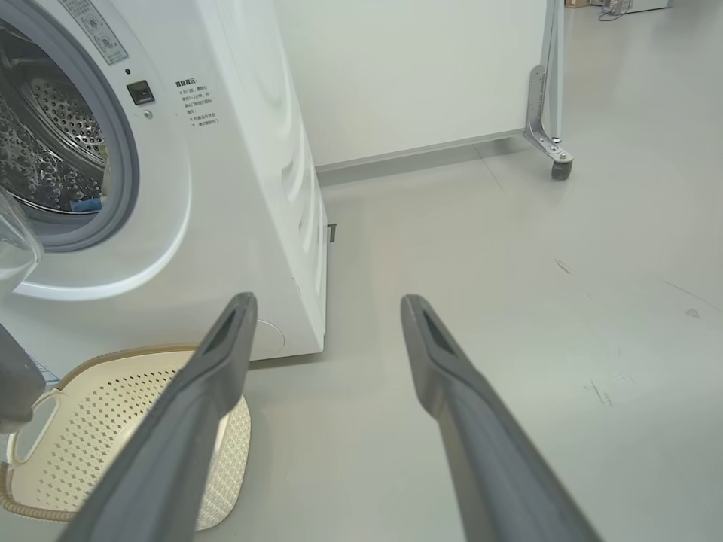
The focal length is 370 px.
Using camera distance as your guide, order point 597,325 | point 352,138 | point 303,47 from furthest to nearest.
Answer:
point 352,138 → point 303,47 → point 597,325

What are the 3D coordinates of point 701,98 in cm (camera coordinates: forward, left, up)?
(114.9, -97.8, 49.9)

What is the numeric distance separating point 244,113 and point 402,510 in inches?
18.44

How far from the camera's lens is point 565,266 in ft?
2.324

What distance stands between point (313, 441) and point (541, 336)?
1.230ft

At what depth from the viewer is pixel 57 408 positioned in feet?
1.461

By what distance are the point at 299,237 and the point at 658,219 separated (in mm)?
698

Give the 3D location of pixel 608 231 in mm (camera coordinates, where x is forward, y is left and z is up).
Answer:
(766, -467, 76)

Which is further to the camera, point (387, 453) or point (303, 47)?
point (303, 47)

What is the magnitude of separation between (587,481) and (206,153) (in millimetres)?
547

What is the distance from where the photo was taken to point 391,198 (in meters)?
0.977

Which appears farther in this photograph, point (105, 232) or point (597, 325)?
point (597, 325)

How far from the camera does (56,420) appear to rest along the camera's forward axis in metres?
0.440

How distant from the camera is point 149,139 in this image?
0.359 meters

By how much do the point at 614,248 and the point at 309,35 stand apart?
746 mm

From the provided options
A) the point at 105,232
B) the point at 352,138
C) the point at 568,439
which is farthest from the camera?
the point at 352,138

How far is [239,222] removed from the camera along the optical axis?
41.4cm

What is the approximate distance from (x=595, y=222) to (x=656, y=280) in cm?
17.7

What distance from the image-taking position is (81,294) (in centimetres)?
47.0

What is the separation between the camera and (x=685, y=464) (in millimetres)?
444

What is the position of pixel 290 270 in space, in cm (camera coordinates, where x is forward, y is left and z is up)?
(46.9, 9.2, 0.0)

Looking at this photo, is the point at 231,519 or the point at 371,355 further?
the point at 371,355

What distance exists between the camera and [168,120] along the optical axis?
0.345 m
